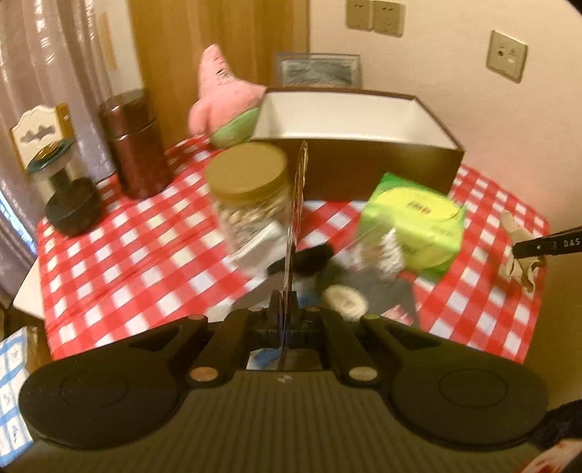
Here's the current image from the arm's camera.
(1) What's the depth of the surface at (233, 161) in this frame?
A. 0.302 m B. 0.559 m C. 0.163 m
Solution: A.
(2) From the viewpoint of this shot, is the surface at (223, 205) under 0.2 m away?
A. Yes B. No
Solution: B.
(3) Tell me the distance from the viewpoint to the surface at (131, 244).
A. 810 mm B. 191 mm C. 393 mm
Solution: C.
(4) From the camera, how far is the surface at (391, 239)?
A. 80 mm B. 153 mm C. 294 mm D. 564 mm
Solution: C.
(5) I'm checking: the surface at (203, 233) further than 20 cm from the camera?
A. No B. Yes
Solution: B.
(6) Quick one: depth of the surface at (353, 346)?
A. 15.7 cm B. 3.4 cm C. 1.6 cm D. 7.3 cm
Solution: D.
